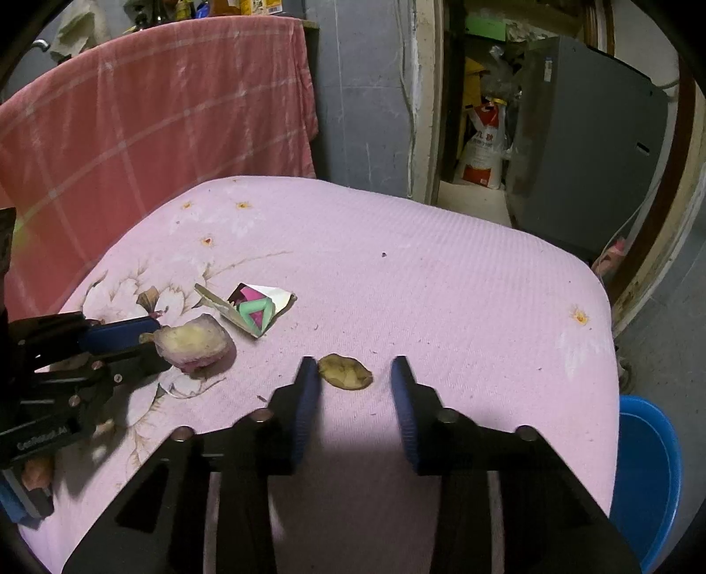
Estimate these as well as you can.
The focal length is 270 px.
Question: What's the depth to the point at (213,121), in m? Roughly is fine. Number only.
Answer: 0.29

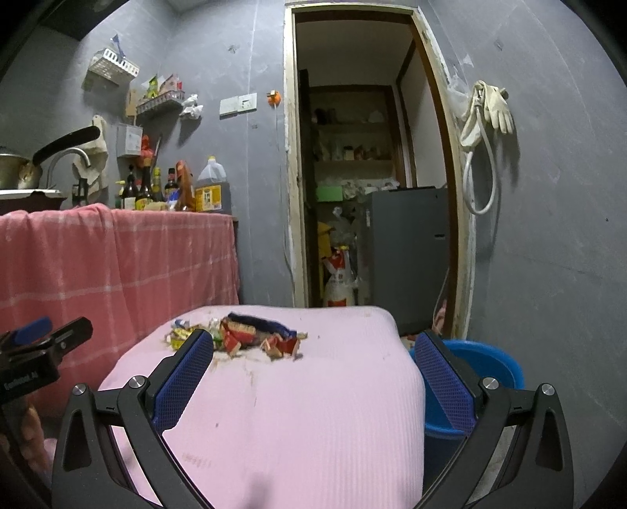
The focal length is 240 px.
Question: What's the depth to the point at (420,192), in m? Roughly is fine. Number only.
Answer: 1.19

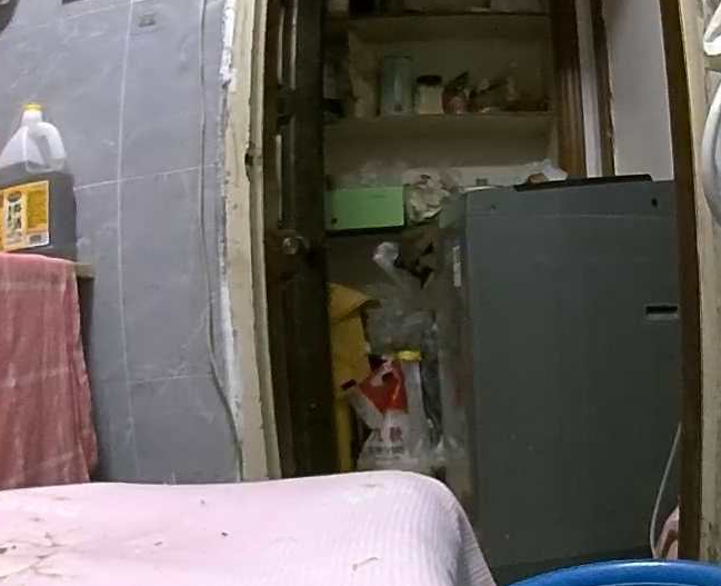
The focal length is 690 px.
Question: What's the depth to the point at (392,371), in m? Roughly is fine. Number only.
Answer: 1.88

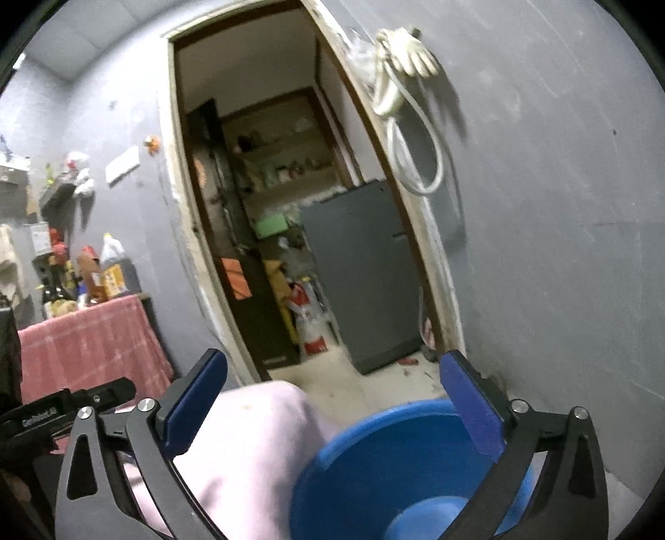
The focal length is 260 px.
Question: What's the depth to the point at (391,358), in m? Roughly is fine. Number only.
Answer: 1.20

